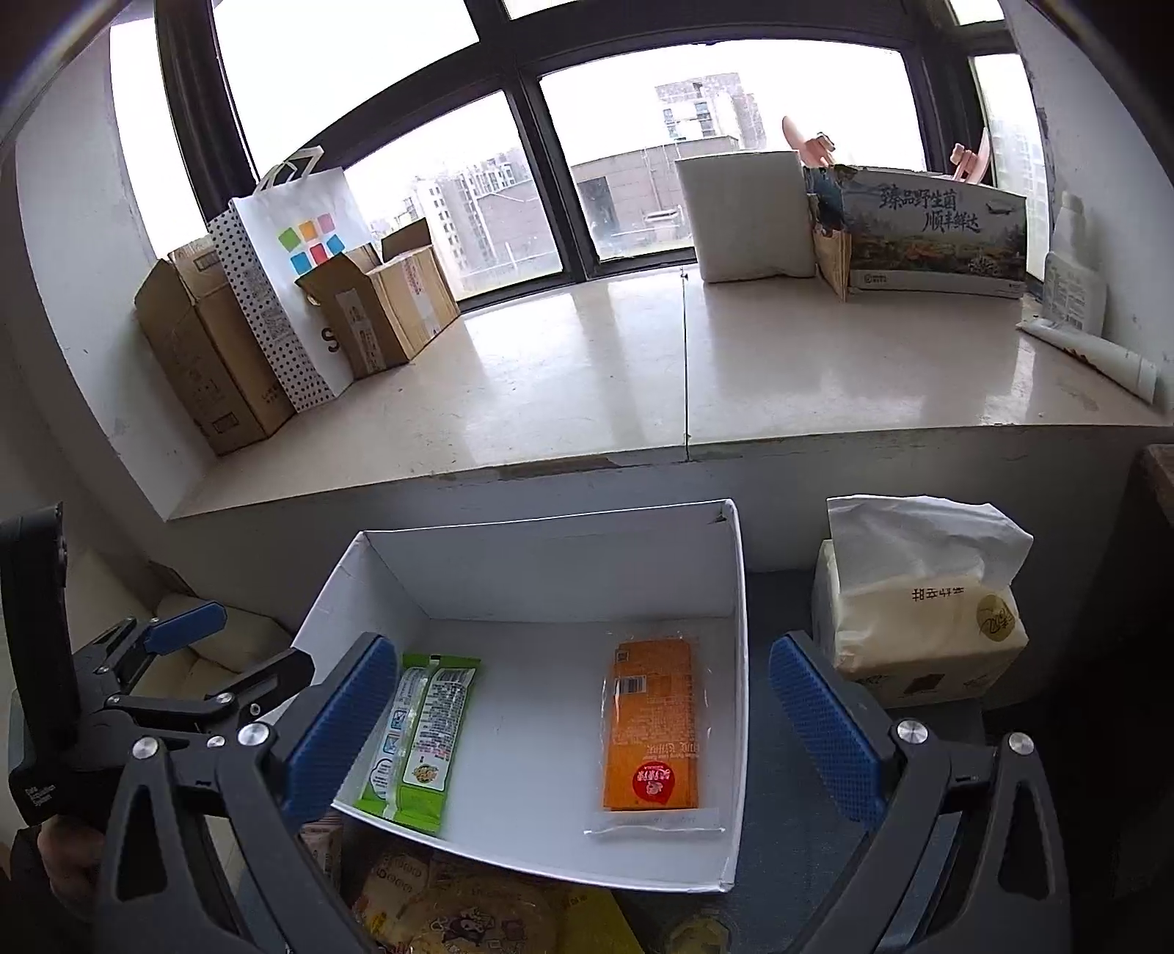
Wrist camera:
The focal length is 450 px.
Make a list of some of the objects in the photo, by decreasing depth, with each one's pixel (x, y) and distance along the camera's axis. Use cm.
brown cardboard box: [381, 316]; 59.7 cm
white paper bag: [264, 240]; 48.0 cm
white open box: [545, 605]; 34.8 cm
green snack packet: [387, 762]; 28.5 cm
green snack packet: [420, 792]; 26.2 cm
orange snack packet: [651, 763]; 24.8 cm
white paper bag: [919, 580]; 20.1 cm

